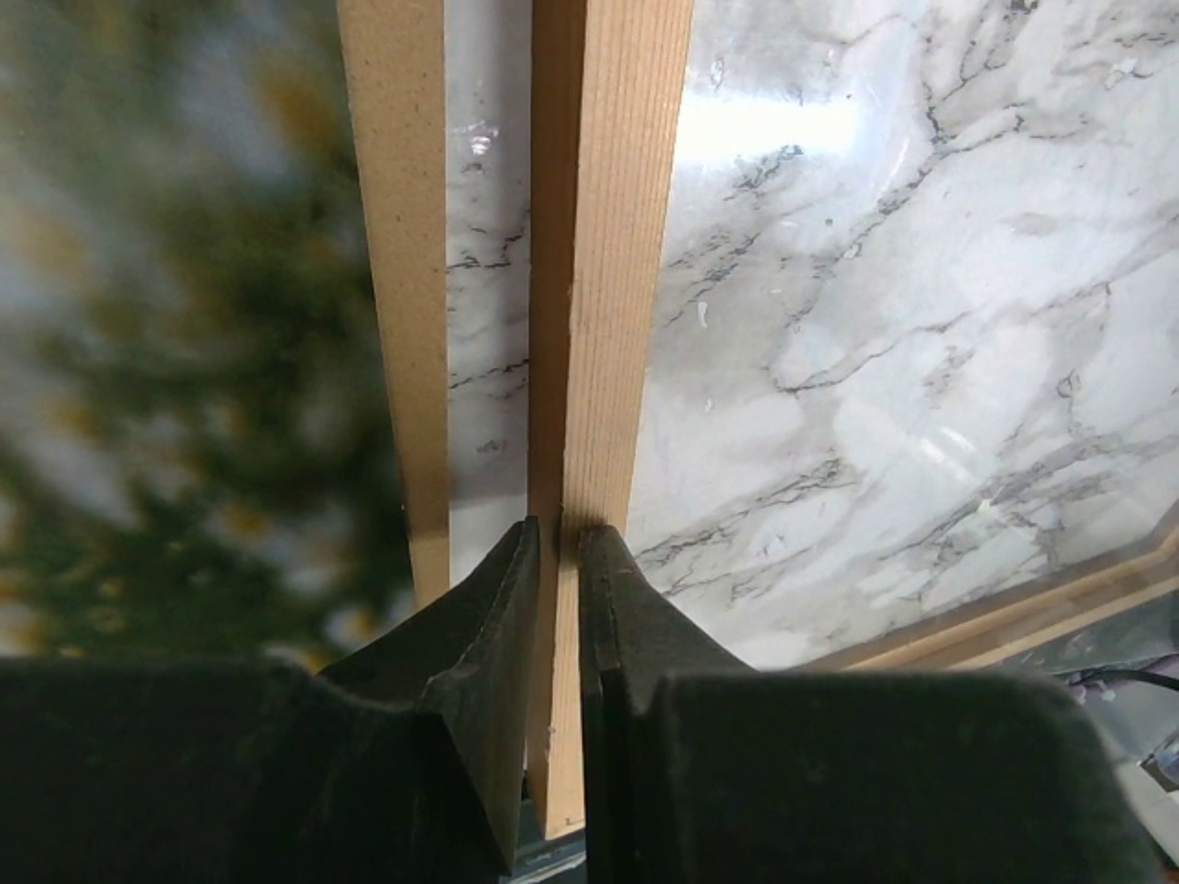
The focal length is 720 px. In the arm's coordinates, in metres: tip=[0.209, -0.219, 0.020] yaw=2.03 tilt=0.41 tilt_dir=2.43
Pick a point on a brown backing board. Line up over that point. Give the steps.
Brown backing board: pixel (391, 37)
Going straight down, the gripper lands at: (543, 501)
Offset right in the image ≈ -0.016 m
Offset up in the image ≈ 0.092 m
Image right, in the arm's axes = (cos(yaw), sin(yaw)) = (cos(2.03), sin(2.03)) = (-0.443, 0.896)
Image up, in the arm's axes = (-sin(yaw), cos(yaw)) = (-0.896, -0.443)
Move = offset right · image right + offset up · image up = -0.016 · (-0.443, 0.896) + 0.092 · (-0.896, -0.443) = (-0.075, -0.055) m
New position = tip + move = (0.209, -0.219) + (-0.075, -0.055) = (0.134, -0.274) m
Distance to move = √((-0.075)² + (-0.055)²) = 0.093 m
Lined up already (within 0.02 m)? 0.093 ≥ 0.02, so no
